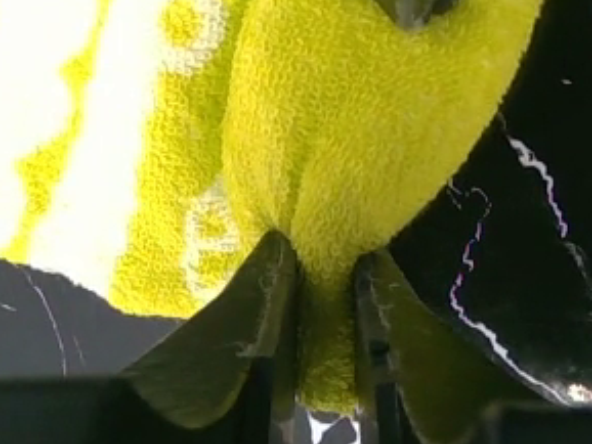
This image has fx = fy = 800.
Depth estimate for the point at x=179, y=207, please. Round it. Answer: 6 in.
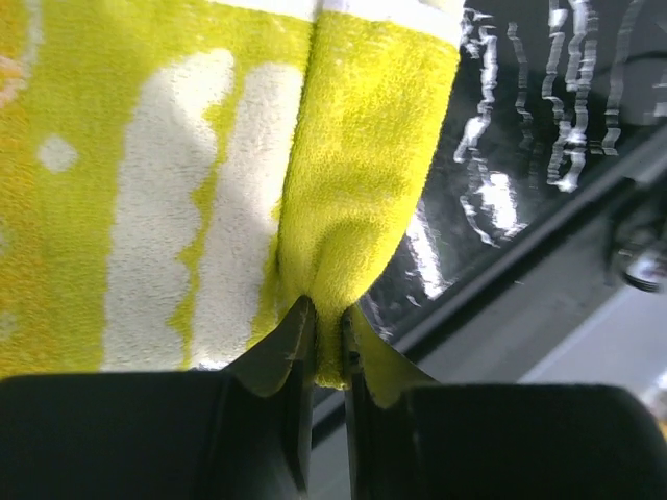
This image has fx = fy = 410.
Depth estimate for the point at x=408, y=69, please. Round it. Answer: 5 in.
